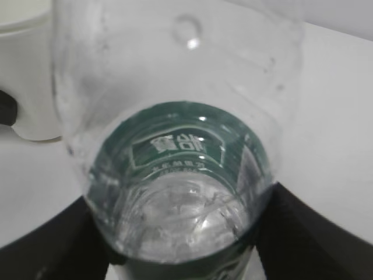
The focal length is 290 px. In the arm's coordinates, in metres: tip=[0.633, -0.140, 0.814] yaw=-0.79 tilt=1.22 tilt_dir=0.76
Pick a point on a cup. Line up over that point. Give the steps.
Cup: at (29, 69)
Going straight down, the gripper lands at: (179, 240)
Gap right in the picture ≈ -0.089 m
Gap up in the picture ≈ 0.077 m
Picture right, in the arm's axes = (cos(yaw), sin(yaw)) = (cos(-0.79), sin(-0.79)) = (0.704, -0.710)
Picture up, in the arm's axes = (-sin(yaw), cos(yaw)) = (0.710, 0.704)
Move = gap right × picture right + gap up × picture up = -0.089 × (0.704, -0.710) + 0.077 × (0.710, 0.704) = (-0.008, 0.117) m
Target = tip + move = (0.633, -0.140) + (-0.008, 0.117) = (0.625, -0.023) m
Distance to move = √((-0.008)² + 0.117²) = 0.117 m
Lined up to begin with (within 0.02 m)? 0.117 ≥ 0.02, so no
